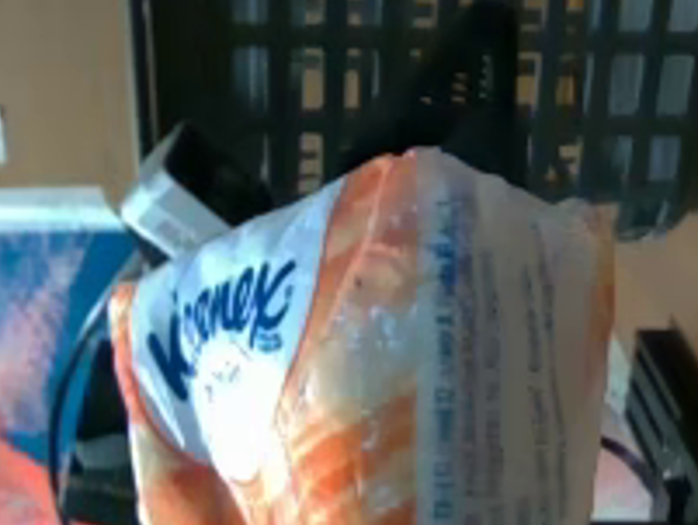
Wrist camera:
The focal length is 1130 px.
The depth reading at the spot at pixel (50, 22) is 94.5 cm.
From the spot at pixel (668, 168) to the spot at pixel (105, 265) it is 64.4 cm.
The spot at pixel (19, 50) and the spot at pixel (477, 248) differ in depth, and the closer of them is the spot at pixel (477, 248).
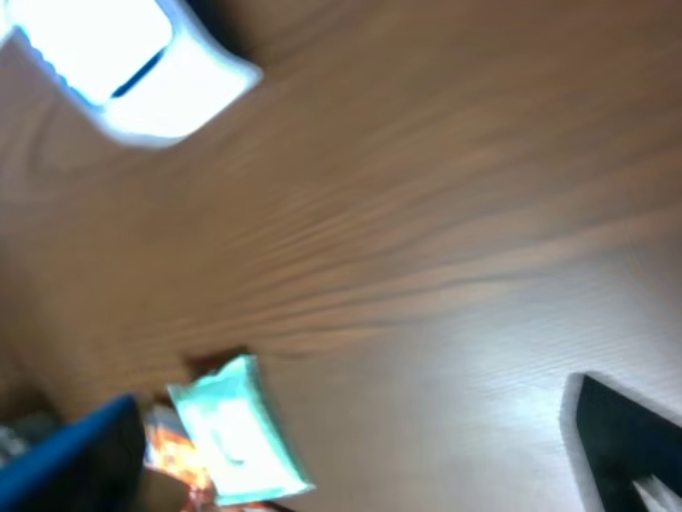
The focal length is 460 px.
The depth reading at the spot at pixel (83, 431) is 7.7 cm.
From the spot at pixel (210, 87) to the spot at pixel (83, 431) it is 25.0 cm.
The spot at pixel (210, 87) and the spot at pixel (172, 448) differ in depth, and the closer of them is the spot at pixel (210, 87).
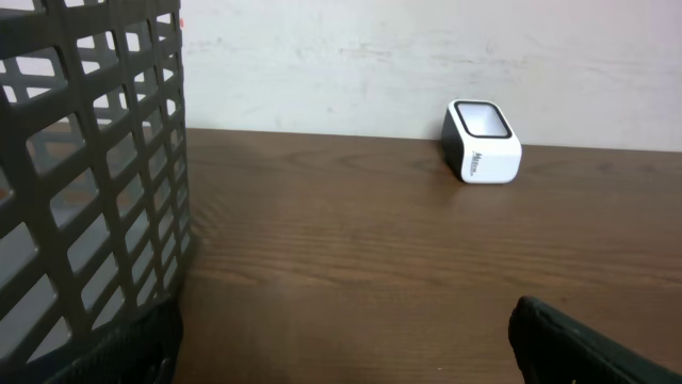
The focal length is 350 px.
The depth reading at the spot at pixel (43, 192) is 11.8 cm.
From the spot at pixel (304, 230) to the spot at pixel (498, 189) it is 29.2 cm.
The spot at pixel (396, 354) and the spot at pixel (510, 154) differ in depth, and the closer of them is the spot at pixel (396, 354).
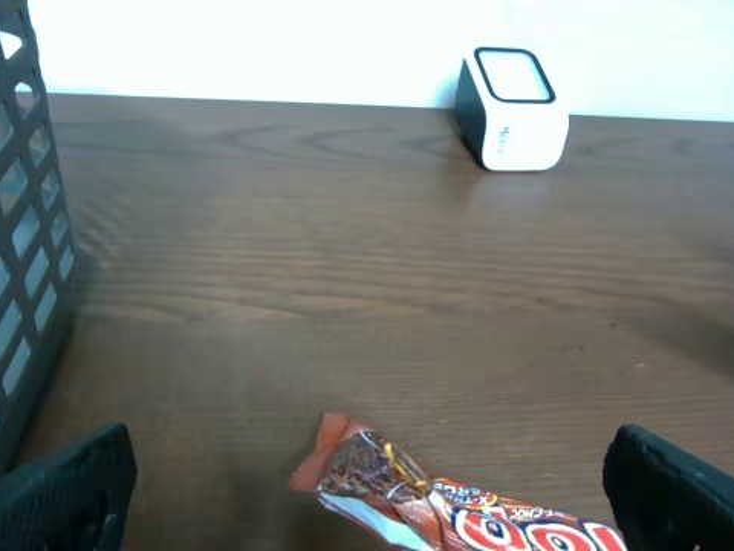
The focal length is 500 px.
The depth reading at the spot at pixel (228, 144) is 49.4 cm.
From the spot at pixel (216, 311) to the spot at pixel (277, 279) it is 5.0 cm.
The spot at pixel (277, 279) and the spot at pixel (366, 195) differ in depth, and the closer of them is the spot at pixel (277, 279).
